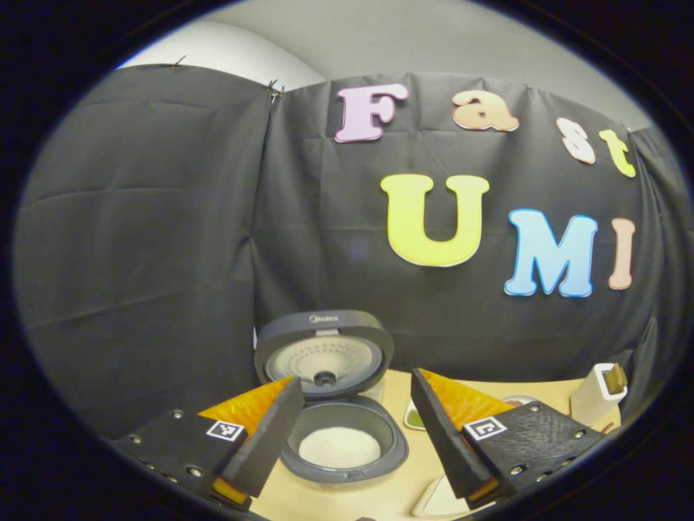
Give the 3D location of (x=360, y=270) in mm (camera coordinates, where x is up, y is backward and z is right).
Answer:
(-40, -826, 48)

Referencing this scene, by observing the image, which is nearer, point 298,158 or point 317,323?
point 317,323

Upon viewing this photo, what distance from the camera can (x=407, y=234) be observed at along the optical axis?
2.447 ft

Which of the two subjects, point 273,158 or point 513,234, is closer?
point 513,234

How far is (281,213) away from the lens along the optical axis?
0.870 meters

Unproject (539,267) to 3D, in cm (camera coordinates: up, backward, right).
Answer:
(-1.8, -56.9, 63.8)

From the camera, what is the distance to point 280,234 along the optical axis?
34.59 inches

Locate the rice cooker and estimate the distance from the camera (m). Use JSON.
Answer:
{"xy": [342, 433], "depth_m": 0.402}

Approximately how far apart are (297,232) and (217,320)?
0.502 m

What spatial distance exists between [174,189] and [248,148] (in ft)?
1.322

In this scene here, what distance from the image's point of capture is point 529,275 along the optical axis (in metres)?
0.587

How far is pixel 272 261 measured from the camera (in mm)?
914

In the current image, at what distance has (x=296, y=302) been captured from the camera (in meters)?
0.929

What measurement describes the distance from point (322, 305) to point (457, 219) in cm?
62.3

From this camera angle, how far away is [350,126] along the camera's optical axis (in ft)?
2.572

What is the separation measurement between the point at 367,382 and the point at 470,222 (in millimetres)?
606

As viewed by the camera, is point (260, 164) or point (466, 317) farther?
point (260, 164)

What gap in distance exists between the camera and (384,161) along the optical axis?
2.480ft
